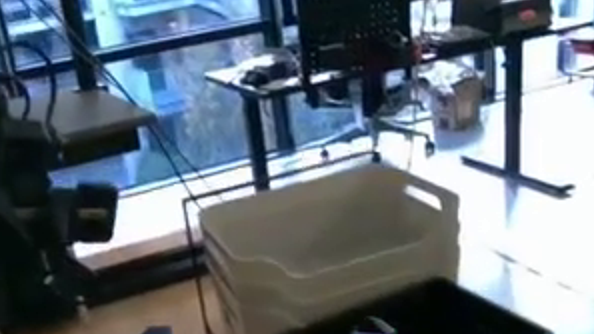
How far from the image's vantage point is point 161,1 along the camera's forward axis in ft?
12.544

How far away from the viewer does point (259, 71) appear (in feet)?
9.681

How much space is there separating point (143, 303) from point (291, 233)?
0.849ft

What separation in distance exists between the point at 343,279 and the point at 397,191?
0.162 meters

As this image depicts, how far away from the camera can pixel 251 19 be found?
4.066m

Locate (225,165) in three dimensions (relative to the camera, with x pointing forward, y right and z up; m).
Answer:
(4.091, -0.459, 0.011)

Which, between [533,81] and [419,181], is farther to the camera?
[533,81]

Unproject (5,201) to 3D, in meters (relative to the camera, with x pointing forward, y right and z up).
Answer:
(0.575, -0.272, -0.030)

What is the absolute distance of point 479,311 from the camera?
505mm

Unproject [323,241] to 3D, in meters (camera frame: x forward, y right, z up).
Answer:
(0.662, 0.024, -0.075)

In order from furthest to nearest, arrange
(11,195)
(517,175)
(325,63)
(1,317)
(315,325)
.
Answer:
(517,175)
(325,63)
(1,317)
(11,195)
(315,325)

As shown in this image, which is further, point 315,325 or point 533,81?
point 533,81

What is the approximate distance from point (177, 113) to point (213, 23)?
575mm

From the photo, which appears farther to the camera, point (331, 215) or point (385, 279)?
point (331, 215)

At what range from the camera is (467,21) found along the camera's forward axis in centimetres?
321.8

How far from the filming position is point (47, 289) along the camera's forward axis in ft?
2.496

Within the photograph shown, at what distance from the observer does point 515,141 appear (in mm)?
3681

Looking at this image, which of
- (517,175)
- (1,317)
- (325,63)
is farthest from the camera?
(517,175)

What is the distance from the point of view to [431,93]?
15.486 feet

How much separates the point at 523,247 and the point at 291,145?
5.892ft

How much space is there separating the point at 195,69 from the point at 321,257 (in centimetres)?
340.3

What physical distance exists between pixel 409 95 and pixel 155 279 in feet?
11.517

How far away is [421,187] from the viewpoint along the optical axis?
602 millimetres
